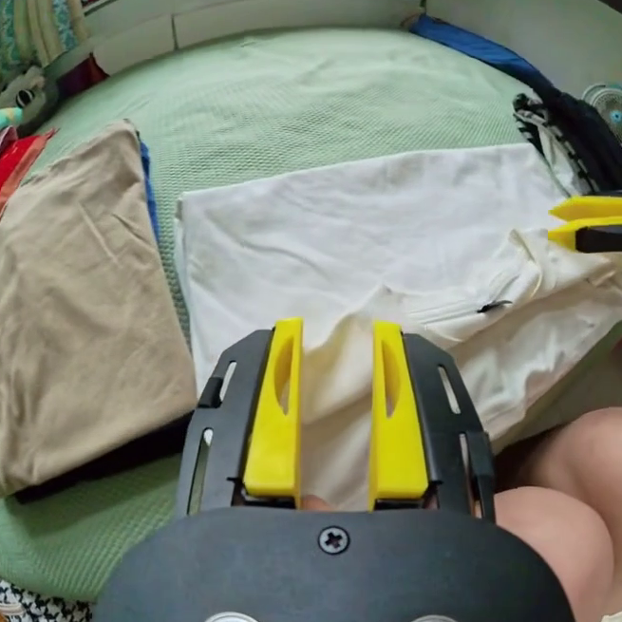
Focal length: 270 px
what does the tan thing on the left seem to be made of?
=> some kind of fabric
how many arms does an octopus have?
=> eight
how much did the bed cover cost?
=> i can't tell what it cost from a photo.
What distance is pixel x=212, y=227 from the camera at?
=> 23.3cm
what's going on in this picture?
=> a black and yellow gripper is held over some white fabric on a light green bed, with other clothes or cloth lying around it.
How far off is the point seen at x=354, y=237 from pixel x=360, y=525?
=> 21.9cm
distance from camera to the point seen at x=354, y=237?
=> 23.1cm
